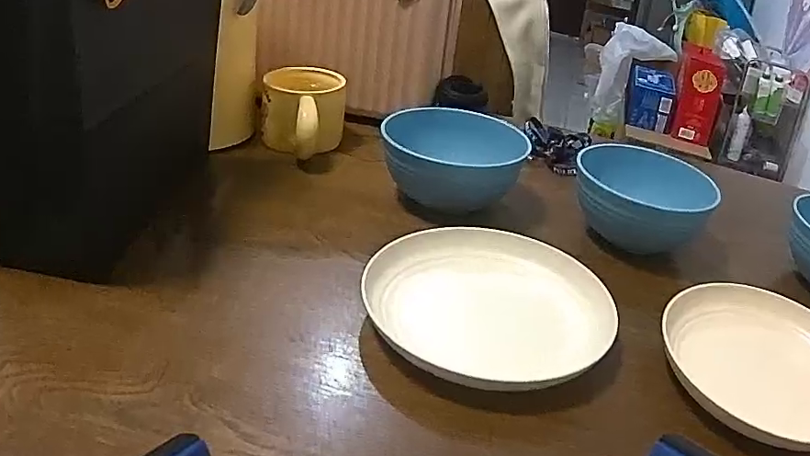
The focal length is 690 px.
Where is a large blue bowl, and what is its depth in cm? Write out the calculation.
Pixel: (452, 178)
Opposite edges: (384, 147), (519, 174)
Span in pixels = √((519 − 384)² + (174 − 147)²) = 138 px
Actual span ≈ 12.9 cm
Distance from the camera = focal length × actual span / span in pixels = 690 × 12.9 / 138 = 64.5 cm
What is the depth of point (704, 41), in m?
2.56
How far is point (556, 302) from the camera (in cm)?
55.8
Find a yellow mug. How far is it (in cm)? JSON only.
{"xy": [304, 99], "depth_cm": 71.5}
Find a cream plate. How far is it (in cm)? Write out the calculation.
Pixel: (482, 307)
Opposite edges: (362, 293), (617, 325)
Span in pixels = √((617 − 362)² + (325 − 293)²) = 257 px
Actual span ≈ 19.7 cm
Distance from the camera = focal length × actual span / span in pixels = 690 × 19.7 / 257 = 52.9 cm
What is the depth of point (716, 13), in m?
2.66
